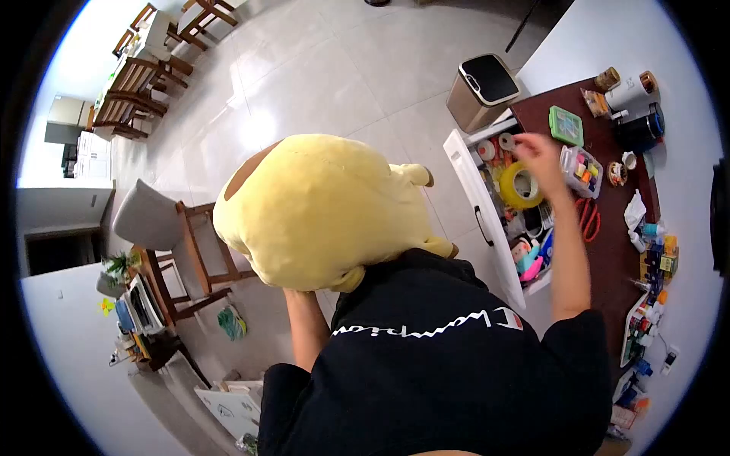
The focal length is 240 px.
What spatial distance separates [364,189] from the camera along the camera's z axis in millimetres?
378

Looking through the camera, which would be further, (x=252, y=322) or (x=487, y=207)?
(x=252, y=322)

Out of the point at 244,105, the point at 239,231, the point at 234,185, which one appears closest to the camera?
the point at 239,231

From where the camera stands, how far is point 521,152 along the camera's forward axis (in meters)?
0.33

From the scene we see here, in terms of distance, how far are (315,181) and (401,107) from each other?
111.8 centimetres

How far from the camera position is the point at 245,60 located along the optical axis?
56.98 inches

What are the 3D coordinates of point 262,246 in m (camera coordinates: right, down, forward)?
(-0.158, 0.040, 0.307)

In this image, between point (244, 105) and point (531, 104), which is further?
point (244, 105)

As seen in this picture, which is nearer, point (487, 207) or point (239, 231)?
point (239, 231)

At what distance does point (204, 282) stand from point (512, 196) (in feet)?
3.85

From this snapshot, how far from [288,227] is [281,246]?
0.03 meters

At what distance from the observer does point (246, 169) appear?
0.36 m

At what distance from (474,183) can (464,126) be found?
2.673ft

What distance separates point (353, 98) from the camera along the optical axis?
1262mm

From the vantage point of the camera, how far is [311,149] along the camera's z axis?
0.36 meters

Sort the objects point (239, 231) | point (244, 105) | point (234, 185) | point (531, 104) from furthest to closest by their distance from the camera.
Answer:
1. point (244, 105)
2. point (531, 104)
3. point (234, 185)
4. point (239, 231)

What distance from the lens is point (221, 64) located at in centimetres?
153.6

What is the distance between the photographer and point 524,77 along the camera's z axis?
763 millimetres

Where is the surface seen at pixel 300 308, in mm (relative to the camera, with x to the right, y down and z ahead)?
(-124, 153, 367)

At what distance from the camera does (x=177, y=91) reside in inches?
56.93

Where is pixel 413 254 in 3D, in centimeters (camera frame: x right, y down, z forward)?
(8.7, 7.8, 49.5)

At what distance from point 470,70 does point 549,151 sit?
75.3 centimetres

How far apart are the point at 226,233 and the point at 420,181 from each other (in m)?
0.55
